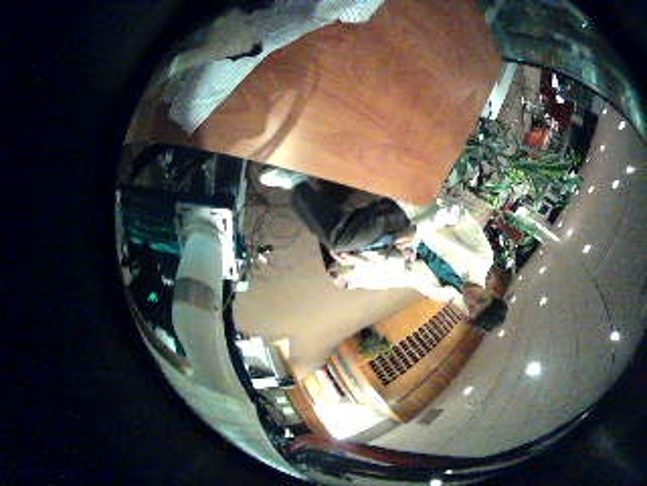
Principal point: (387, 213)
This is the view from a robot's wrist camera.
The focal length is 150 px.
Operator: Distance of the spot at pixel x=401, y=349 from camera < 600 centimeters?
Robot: Yes.
